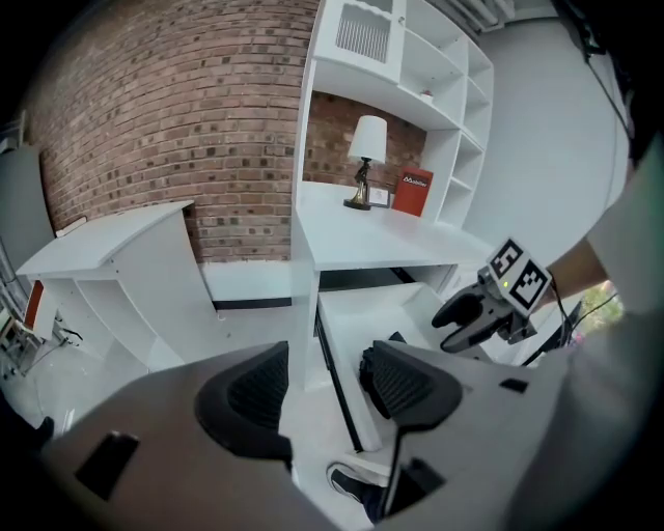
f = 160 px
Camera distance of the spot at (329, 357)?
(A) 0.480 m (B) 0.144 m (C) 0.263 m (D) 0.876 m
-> (C) 0.263 m
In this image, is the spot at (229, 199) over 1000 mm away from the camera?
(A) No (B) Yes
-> (A) No
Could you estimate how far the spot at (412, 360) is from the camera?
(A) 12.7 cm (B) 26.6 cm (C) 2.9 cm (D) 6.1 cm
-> (D) 6.1 cm
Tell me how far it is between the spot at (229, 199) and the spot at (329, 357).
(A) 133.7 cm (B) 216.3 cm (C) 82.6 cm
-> (C) 82.6 cm
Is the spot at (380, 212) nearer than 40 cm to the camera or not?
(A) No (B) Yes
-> (A) No
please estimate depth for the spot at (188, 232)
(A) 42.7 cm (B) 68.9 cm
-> (B) 68.9 cm
